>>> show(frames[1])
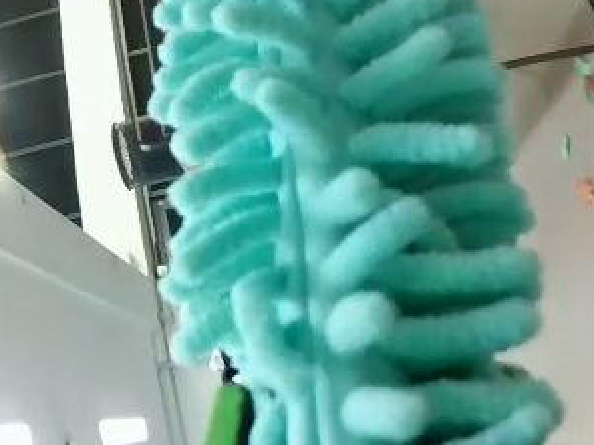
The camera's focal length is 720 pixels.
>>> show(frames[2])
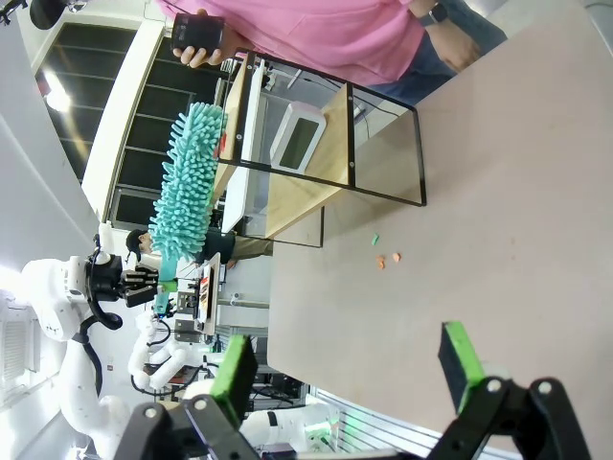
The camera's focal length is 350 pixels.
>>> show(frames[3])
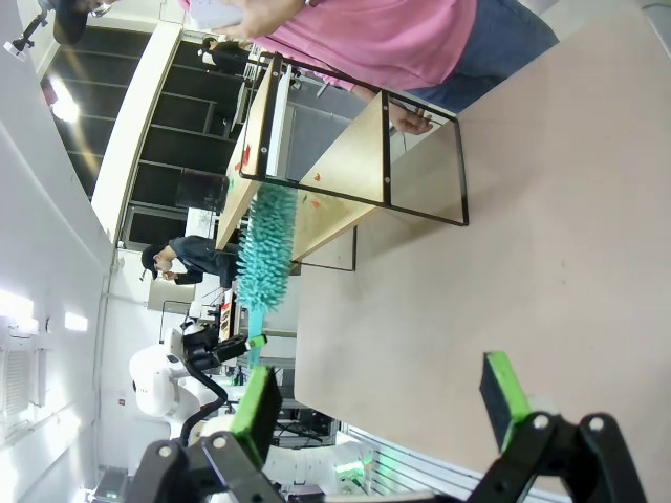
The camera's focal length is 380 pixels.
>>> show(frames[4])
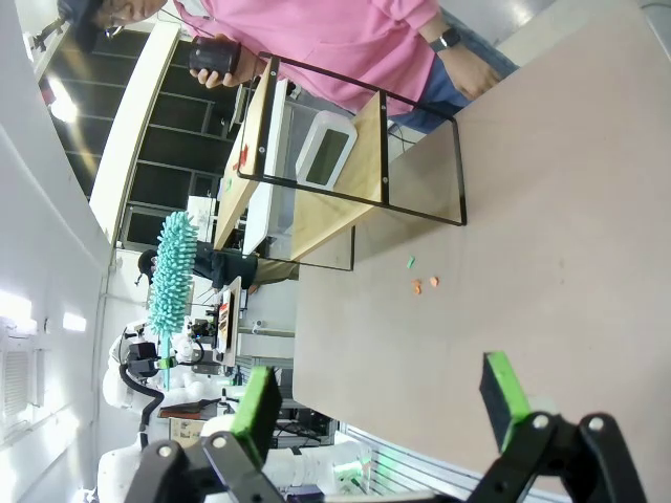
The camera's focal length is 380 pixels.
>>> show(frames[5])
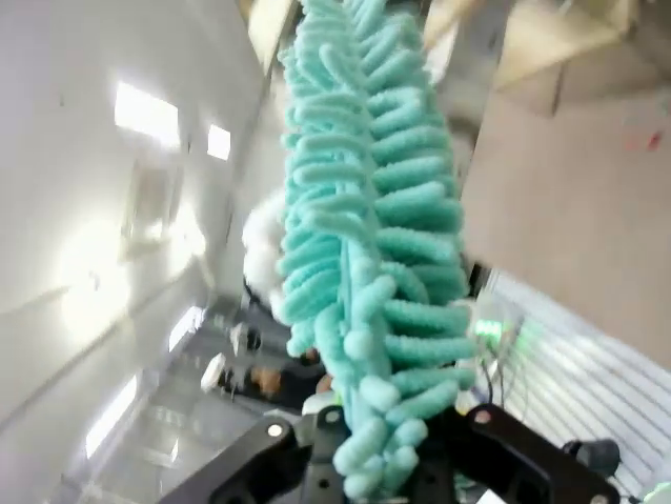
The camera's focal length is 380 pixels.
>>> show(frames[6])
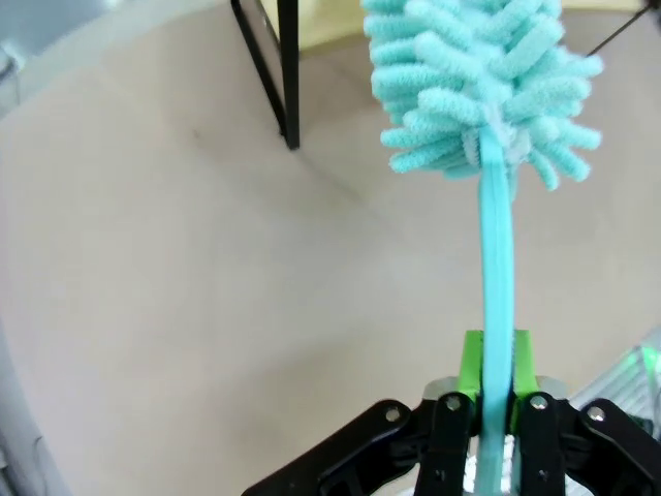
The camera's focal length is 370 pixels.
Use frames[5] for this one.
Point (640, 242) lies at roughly 1.4 ft from the camera.
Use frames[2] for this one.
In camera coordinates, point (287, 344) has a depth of 3.4 ft.
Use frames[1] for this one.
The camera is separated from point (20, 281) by 11.2 ft.
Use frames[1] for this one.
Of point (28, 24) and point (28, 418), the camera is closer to point (28, 418).
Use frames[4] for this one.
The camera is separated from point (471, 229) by 1.8 ft.
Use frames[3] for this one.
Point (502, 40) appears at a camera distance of 1.9 ft.
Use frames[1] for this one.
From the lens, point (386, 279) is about 0.3 ft away.
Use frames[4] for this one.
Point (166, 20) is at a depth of 14.9 ft.
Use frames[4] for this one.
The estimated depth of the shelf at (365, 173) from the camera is 1.9 ft.
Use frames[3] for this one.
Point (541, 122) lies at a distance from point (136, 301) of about 15.5 ft.
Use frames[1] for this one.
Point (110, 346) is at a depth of 14.4 ft.
